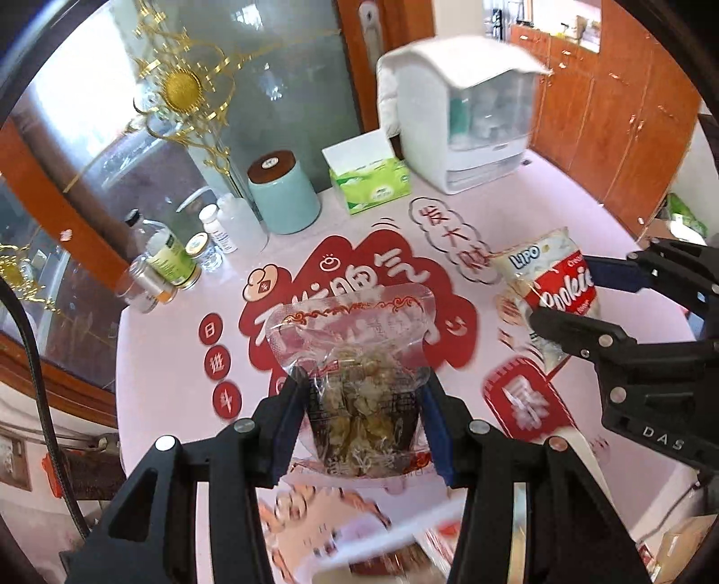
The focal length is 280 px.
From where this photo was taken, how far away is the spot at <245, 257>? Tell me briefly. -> I'd say 49.1 cm.
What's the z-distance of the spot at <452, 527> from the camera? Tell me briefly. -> About 19.9 cm from the camera.
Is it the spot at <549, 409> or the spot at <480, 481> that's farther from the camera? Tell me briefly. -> The spot at <549, 409> lies farther out.
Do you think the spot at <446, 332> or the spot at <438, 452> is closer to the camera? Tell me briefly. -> That would be the spot at <438, 452>.
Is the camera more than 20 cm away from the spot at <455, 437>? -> No
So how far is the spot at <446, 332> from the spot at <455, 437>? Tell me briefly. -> That's roughly 30.1 cm.
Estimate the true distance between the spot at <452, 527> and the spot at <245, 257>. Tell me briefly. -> The distance is about 52.9 cm.
